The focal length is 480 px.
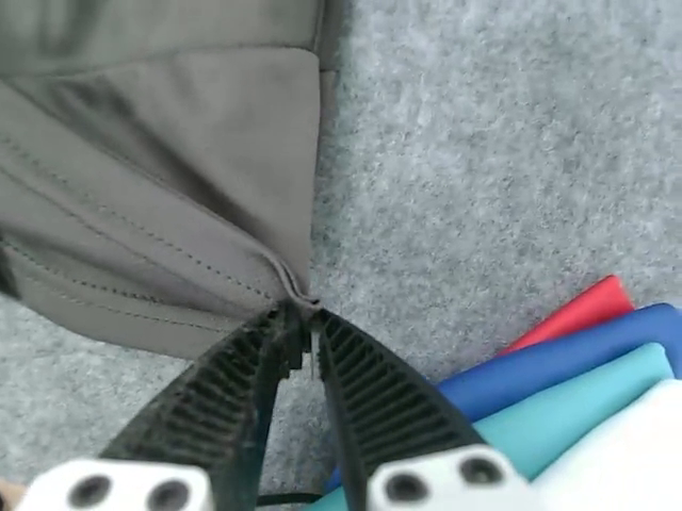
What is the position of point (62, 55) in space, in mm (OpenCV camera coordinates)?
(-80, -57, 142)

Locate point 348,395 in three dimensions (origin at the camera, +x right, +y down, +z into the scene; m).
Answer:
(0.003, 0.030, 0.099)

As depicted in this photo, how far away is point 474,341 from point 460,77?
10.0cm

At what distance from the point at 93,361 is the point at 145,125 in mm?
83

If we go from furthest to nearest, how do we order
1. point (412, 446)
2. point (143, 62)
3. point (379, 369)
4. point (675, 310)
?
point (675, 310), point (143, 62), point (379, 369), point (412, 446)

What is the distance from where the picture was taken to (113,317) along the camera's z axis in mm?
156

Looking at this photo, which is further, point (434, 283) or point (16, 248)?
point (434, 283)

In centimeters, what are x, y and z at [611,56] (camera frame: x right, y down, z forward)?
(10.1, -7.1, 17.8)

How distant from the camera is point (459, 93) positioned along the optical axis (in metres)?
0.17

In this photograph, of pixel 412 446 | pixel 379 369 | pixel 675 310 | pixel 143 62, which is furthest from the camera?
pixel 675 310

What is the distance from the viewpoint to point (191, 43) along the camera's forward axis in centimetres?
14.6

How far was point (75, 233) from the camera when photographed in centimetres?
14.4

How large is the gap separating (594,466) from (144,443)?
14.0 cm

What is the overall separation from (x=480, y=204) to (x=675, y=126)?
8.5 cm

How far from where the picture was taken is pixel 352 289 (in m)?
0.18

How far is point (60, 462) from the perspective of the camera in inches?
6.77

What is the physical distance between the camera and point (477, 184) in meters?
0.18

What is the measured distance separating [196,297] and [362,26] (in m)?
0.10

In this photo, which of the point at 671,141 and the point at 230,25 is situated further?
the point at 671,141

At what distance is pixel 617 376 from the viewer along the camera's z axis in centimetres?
17.0

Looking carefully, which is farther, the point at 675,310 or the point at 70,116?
the point at 675,310

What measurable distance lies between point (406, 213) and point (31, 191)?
121mm

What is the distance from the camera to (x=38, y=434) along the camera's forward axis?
6.64 inches
